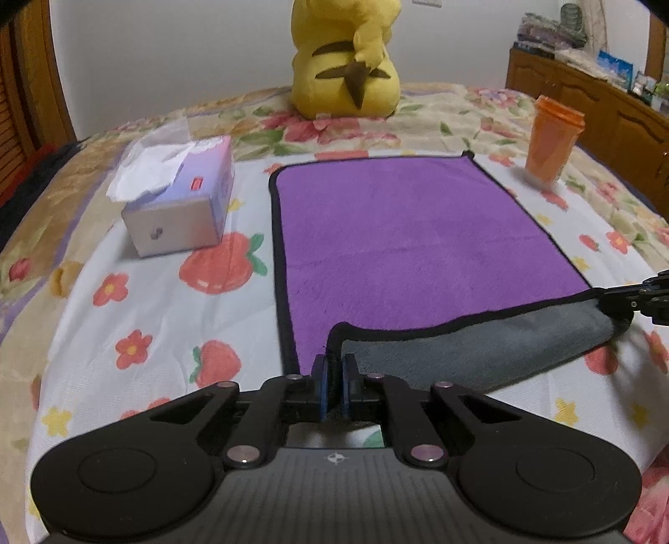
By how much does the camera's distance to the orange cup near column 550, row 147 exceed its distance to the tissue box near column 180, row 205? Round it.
9cm.
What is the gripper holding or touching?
The gripper is holding a corner of the purple and grey cloth with black edging.
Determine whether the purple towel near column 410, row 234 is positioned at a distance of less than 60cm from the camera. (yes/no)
Yes.
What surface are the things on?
They are on what looks like a bed covered with floral and fruit-patterned fabric.
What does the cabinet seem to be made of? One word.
Wood
